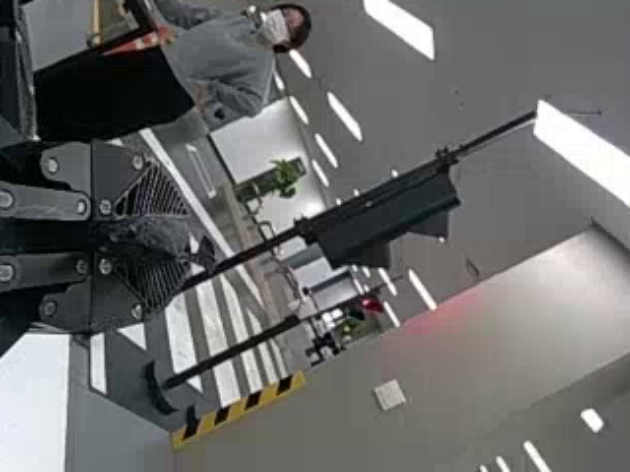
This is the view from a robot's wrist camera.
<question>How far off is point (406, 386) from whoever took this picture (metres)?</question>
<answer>approximately 2.18 m</answer>
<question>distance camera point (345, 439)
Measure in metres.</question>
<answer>approximately 2.09 m</answer>
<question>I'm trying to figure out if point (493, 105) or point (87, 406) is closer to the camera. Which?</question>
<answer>point (87, 406)</answer>
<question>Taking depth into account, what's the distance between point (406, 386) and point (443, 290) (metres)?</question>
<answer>approximately 4.00 m</answer>
